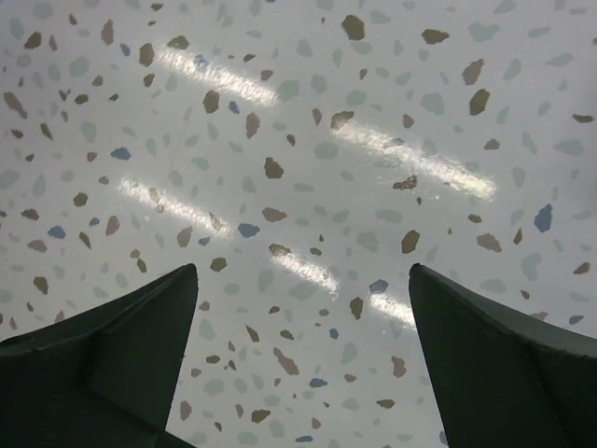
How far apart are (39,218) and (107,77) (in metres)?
0.150

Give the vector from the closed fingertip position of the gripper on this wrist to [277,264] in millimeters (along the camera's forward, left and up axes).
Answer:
(169, 23, -12)

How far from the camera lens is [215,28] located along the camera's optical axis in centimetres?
30.1

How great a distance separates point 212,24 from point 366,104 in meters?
0.144

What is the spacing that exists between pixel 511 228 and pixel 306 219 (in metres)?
0.163

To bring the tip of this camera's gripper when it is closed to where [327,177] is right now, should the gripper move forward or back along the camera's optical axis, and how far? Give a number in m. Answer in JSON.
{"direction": "forward", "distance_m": 0.153}

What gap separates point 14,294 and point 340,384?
33.3cm

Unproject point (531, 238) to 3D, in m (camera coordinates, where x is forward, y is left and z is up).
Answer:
(0.285, -0.176, -0.007)

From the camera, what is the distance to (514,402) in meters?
0.075

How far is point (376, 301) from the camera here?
0.310m

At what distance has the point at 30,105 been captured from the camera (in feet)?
1.098

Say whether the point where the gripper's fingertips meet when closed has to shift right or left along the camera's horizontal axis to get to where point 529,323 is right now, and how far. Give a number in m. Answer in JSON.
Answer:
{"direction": "right", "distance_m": 0.055}

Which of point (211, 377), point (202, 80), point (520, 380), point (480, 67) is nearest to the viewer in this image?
point (520, 380)

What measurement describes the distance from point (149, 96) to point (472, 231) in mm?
294

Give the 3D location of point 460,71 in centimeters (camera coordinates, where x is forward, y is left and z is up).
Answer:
(27.8, -11.8, 12.1)

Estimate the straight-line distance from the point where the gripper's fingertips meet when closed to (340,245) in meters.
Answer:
0.162

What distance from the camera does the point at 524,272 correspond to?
0.947 ft

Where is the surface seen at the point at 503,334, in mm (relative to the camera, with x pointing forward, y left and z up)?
(80, -43, -23)

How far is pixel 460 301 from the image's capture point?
103 mm

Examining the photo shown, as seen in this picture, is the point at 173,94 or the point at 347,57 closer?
the point at 347,57

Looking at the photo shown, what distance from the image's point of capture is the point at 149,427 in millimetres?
104

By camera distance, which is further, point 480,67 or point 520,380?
point 480,67

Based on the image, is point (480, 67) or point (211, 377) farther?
point (211, 377)

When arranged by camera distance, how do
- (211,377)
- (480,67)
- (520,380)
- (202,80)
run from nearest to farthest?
(520,380) < (480,67) < (202,80) < (211,377)

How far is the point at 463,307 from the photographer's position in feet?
0.326

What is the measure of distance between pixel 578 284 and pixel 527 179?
9.2 cm

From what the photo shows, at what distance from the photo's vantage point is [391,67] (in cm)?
28.5
